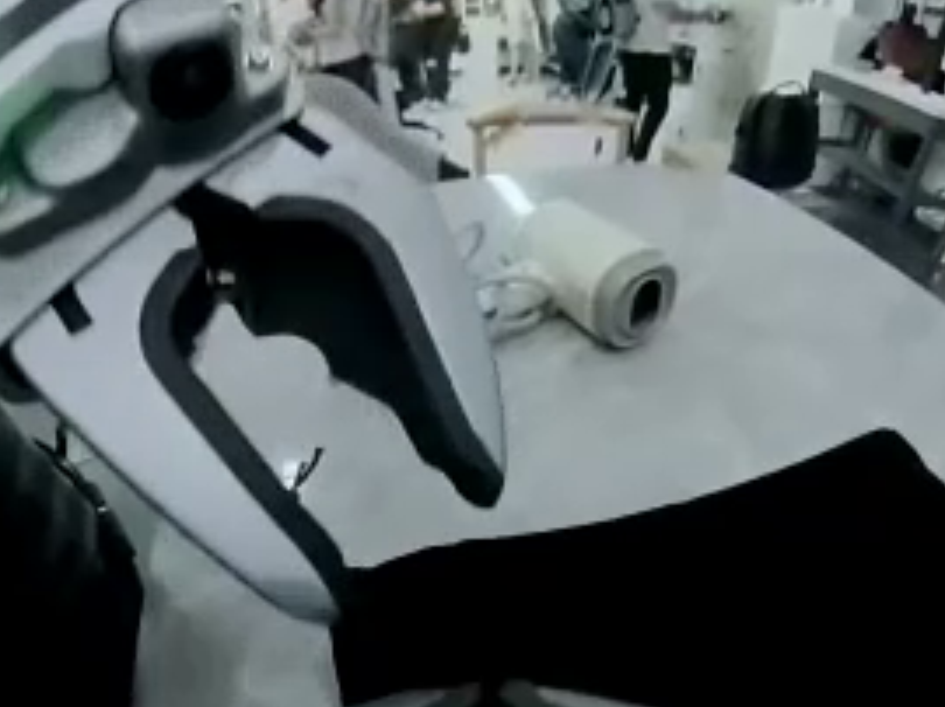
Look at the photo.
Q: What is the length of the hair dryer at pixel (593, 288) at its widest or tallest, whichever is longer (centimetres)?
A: 12.0 cm.
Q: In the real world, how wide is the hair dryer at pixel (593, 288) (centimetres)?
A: 7.2 cm.
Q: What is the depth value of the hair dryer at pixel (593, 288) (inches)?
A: 13.3 in.
